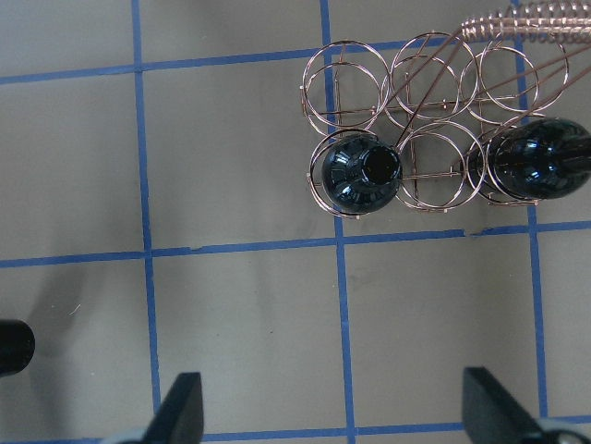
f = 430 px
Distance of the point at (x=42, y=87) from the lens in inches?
~22 in
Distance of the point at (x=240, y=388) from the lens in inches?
~21 in
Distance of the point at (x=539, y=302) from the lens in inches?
~21 in
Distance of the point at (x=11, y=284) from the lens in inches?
~22 in
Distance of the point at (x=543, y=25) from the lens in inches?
~8 in
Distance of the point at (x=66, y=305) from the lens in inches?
~22 in
